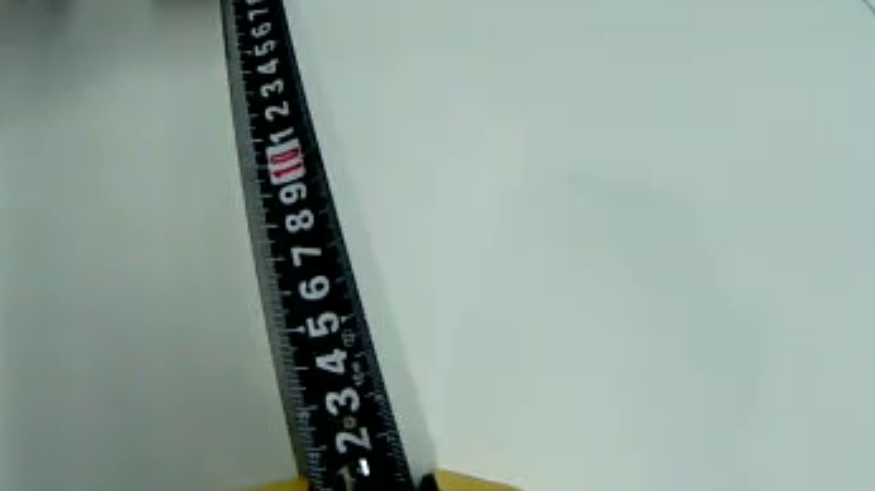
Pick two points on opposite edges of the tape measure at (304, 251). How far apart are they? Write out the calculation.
True size ≈ 2.5 cm
Opposite edges: (256, 265), (342, 242)
Size in pixels = √((342 - 256)² + (265 - 242)²) = 89 px
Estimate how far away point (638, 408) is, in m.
0.134
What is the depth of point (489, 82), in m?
0.184
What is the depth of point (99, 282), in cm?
15.5
